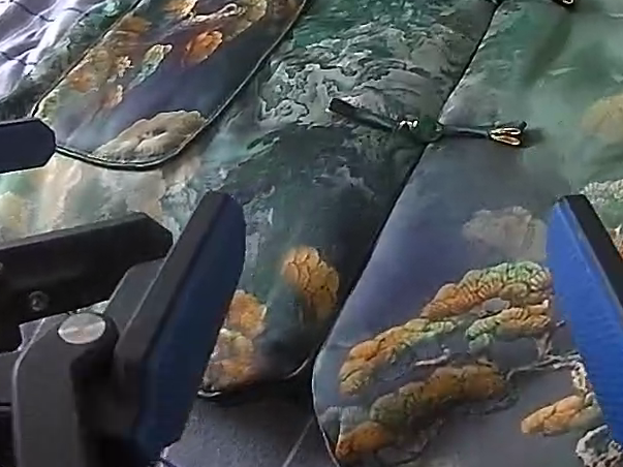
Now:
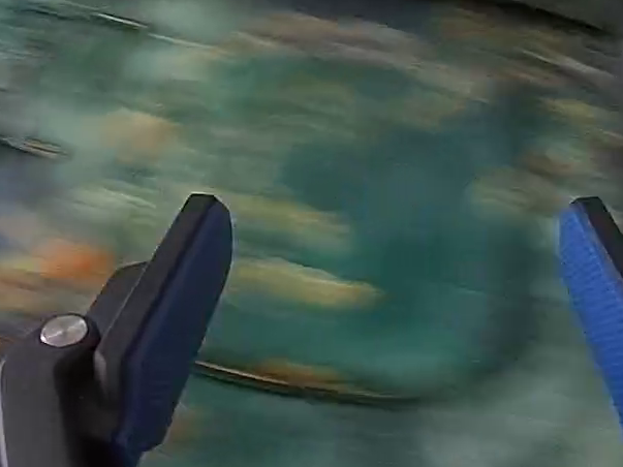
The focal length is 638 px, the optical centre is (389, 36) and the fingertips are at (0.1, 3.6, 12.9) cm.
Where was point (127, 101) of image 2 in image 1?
[597, 81]
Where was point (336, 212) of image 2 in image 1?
out of view
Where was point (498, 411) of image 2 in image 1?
out of view
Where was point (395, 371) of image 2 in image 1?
out of view
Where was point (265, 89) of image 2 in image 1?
out of view
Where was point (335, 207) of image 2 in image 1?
out of view
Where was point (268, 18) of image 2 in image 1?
out of view
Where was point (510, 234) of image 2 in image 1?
out of view
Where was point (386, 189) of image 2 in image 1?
out of view
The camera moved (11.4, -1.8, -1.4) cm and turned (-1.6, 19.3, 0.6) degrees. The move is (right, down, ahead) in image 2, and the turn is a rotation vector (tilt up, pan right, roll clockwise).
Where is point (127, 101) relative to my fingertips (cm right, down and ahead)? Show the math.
In image 1: (597, 81)
Lens distortion: too large to triangulate
Depth by eye: about 25.8 cm
Right of the camera: about -11.3 cm
Down from the camera: about 2.8 cm
From the fingertips = (right, down, depth) - fingertips = (-11.3, 2.8, 25.8) - (0.1, 3.6, 12.9) = (-11.4, -0.8, 12.9) cm
Between the fingers? no
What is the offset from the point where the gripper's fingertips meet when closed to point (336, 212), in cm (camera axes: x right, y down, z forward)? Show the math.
In image 1: out of view, so can't triangulate
Depth by eye: about 21.4 cm
Right of the camera: about -1.9 cm
Down from the camera: about 6.1 cm
From the fingertips = (right, down, depth) - fingertips = (-1.9, 6.1, 21.4) - (0.1, 3.6, 12.9) = (-2.0, 2.5, 8.5) cm
Between the fingers? no
